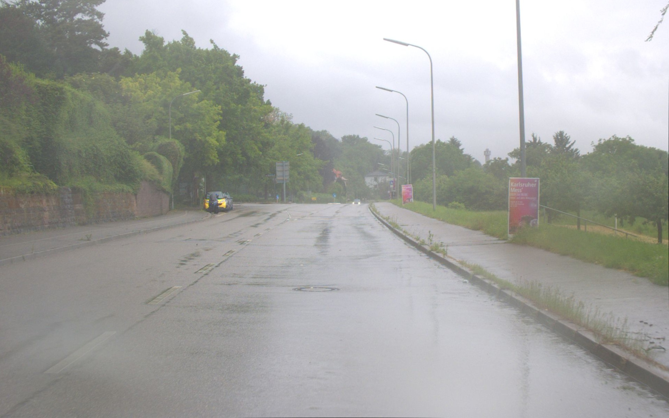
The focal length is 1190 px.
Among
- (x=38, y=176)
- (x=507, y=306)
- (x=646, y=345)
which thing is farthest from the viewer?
(x=38, y=176)

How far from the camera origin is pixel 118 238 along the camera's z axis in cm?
3594

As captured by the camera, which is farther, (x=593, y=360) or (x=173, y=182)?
(x=173, y=182)

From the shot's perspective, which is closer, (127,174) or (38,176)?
(38,176)

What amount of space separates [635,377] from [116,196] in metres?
43.9

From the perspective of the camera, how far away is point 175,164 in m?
71.0

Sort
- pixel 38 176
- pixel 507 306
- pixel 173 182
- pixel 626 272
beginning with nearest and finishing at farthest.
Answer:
pixel 507 306, pixel 626 272, pixel 38 176, pixel 173 182

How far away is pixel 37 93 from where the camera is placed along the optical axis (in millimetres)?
39259

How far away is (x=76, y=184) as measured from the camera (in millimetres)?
47899

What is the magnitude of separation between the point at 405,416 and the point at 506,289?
8857 mm

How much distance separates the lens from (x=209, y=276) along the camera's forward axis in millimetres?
21179

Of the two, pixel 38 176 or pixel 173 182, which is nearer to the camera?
pixel 38 176

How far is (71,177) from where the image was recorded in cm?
4779

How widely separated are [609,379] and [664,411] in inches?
58.2

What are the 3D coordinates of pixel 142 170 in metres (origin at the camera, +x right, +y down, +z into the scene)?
(-9.31, -1.66, 58.66)

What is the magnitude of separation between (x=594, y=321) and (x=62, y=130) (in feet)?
125

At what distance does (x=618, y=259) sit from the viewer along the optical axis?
66.2 feet

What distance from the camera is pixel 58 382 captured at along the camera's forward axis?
966cm

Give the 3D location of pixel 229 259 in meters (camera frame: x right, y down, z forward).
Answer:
(-2.27, 1.20, 26.29)

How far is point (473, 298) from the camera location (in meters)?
17.3

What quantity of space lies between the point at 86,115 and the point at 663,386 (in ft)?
146

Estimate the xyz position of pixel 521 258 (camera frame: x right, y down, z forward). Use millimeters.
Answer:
(3768, 1073, 23727)

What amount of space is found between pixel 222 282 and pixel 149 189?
4054cm
